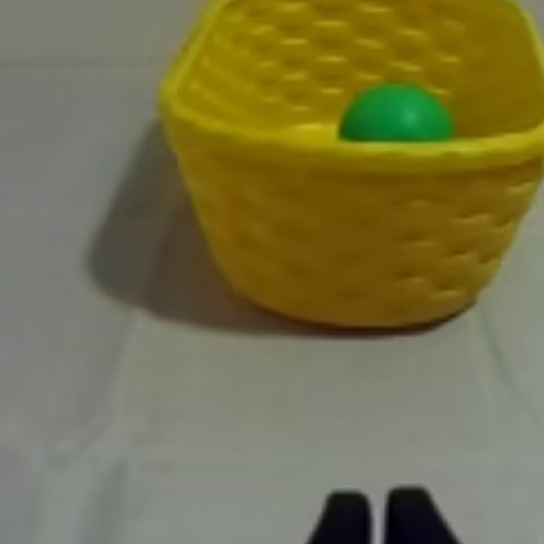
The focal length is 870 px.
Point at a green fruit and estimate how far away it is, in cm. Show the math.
Position in the image: (396, 113)
Edge pixels: (345, 112), (448, 112)
Span in the image = 448 - 345 = 103 px
Actual span ~ 5.9 cm
Depth = focal length * actual span / span in the image = 870 * 5.9 / 103 = 49.8 cm
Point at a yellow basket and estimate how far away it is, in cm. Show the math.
Position in the image: (360, 230)
Edge pixels: (162, 114), (541, 177)
Span in the image = sqrt((541 - 162)**2 + (177 - 114)**2) = 384 px
Actual span ~ 17.2 cm
Depth = focal length * actual span / span in the image = 870 * 17.2 / 384 = 39.0 cm
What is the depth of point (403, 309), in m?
0.417
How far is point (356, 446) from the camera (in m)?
0.371
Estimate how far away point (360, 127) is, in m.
0.480
